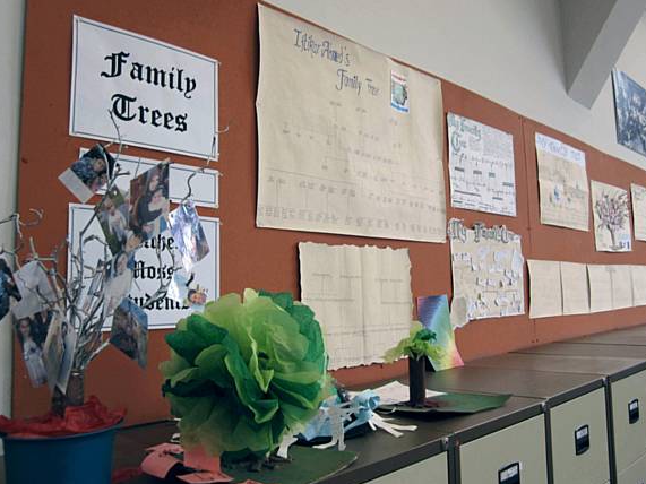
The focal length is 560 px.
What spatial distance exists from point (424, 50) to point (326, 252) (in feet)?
2.82

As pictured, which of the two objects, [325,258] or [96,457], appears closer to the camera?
[96,457]

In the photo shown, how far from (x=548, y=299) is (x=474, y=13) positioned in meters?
1.22

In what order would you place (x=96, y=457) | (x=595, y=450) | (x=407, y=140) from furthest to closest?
(x=407, y=140) → (x=595, y=450) → (x=96, y=457)

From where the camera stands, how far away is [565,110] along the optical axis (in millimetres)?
2752

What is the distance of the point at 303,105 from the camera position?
1.40 meters

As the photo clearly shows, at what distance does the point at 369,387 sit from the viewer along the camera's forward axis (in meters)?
1.42

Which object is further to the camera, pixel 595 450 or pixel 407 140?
pixel 407 140

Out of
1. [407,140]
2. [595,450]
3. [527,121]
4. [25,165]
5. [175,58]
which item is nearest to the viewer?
[25,165]

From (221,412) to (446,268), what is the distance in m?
1.26

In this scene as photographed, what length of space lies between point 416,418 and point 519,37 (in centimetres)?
195

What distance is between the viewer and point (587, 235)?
2799 millimetres

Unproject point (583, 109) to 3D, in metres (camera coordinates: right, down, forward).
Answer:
(1.39, -0.71, 2.95)

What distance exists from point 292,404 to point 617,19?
9.38ft

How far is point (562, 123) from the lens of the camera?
107 inches

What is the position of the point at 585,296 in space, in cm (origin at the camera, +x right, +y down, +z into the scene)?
(129, 27, 271)

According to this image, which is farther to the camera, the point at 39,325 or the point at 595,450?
the point at 595,450

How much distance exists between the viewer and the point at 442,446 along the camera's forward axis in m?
0.90

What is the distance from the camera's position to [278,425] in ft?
2.27

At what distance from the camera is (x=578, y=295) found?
104 inches

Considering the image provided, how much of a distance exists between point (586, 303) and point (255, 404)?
2467mm

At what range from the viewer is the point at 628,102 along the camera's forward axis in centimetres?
354

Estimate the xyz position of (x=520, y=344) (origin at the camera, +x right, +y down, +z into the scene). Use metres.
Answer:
(0.78, 0.40, 2.19)
